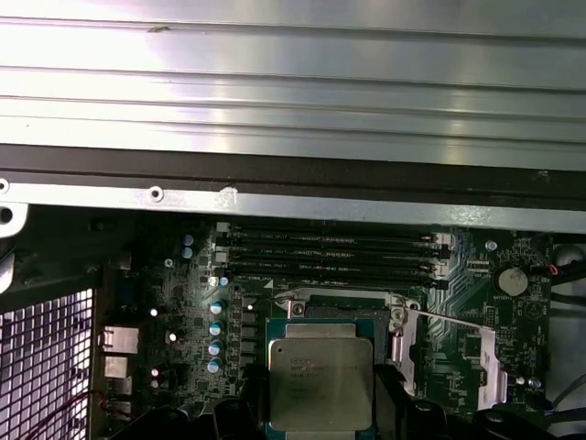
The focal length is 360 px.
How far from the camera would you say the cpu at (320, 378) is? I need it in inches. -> 5.9
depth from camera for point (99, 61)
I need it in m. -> 0.292
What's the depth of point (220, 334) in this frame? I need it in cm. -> 26.2
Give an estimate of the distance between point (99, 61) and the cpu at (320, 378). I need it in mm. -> 295
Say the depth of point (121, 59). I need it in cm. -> 29.1
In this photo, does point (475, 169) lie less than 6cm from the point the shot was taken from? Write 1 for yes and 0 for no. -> 0
